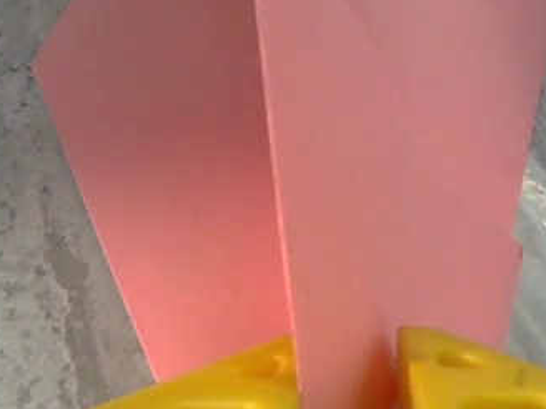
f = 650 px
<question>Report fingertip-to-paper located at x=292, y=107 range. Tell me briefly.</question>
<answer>It's 1.5 in.</answer>
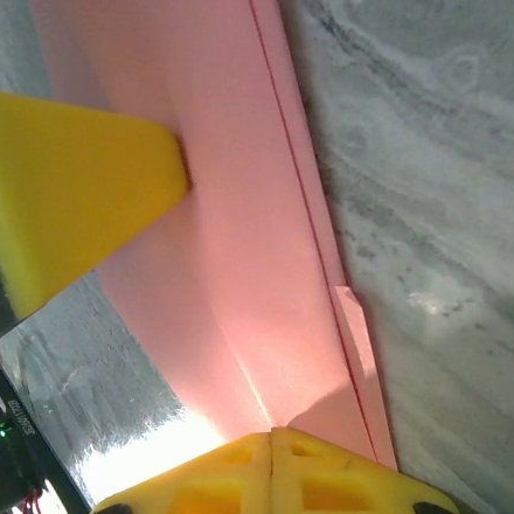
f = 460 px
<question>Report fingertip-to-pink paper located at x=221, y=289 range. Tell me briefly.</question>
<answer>It's 1.4 in.</answer>
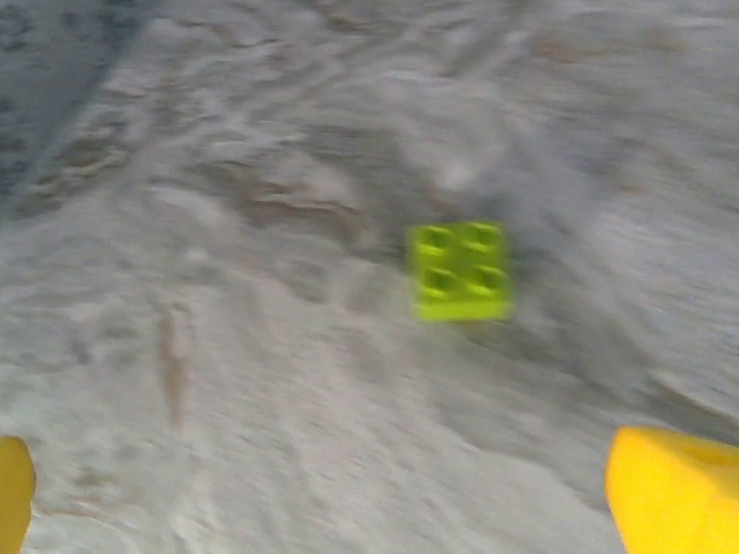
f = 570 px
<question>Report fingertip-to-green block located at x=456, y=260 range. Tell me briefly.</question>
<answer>It's 5.0 in.</answer>
